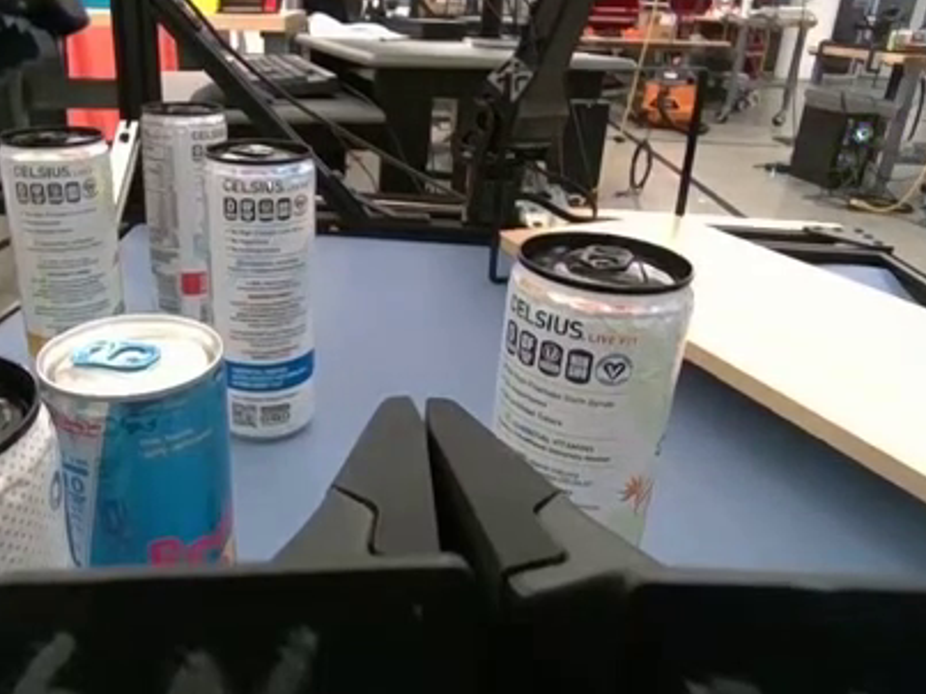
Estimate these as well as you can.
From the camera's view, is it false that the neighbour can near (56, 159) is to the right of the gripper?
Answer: yes
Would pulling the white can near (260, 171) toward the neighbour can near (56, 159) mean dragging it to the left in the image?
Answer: yes
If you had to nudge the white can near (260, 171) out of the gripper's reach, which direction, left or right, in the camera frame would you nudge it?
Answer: left
